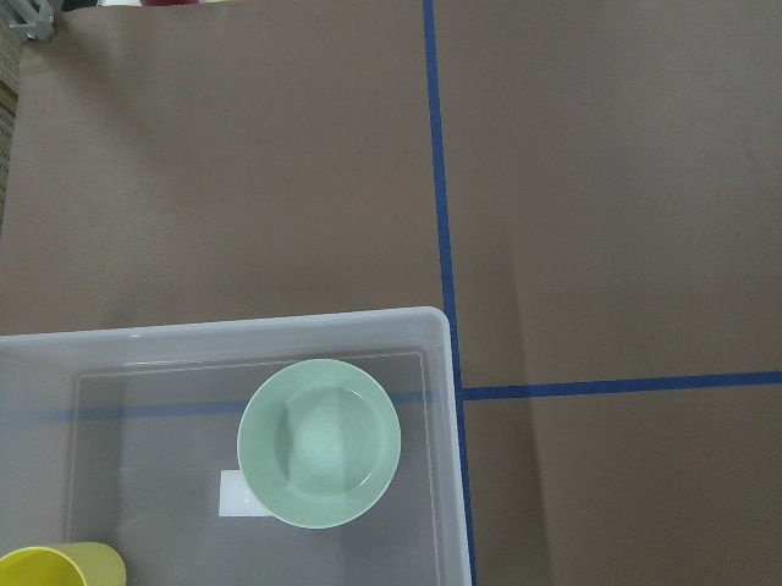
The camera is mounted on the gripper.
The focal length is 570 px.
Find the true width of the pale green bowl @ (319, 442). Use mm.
123

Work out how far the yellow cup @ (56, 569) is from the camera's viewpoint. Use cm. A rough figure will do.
41

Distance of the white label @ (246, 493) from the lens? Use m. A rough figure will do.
0.45

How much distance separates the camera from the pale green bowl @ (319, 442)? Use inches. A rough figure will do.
18

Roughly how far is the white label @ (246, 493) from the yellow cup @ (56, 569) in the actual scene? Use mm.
140

